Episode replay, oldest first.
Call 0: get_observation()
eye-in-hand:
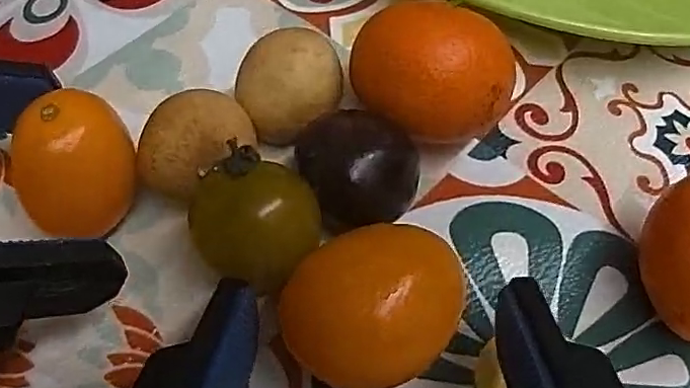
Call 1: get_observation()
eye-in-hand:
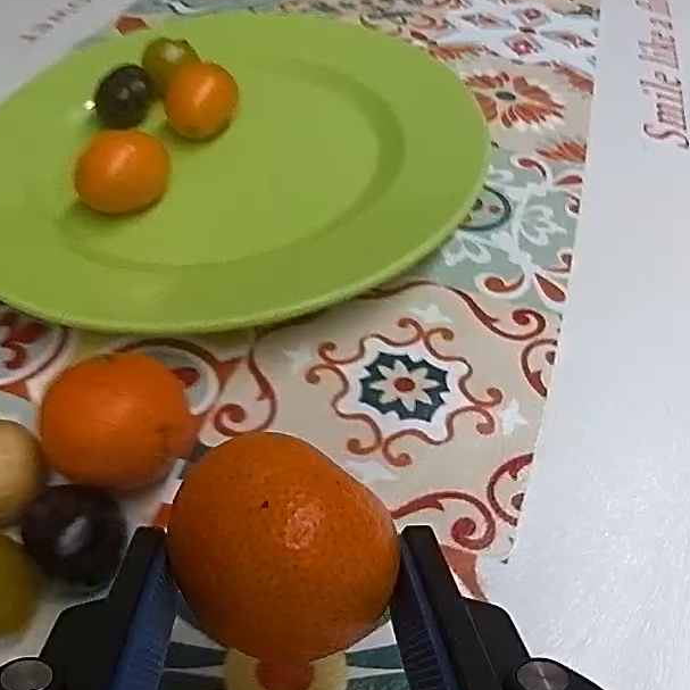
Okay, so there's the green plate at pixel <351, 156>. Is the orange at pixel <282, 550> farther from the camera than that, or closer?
closer
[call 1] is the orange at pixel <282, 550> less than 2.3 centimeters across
no
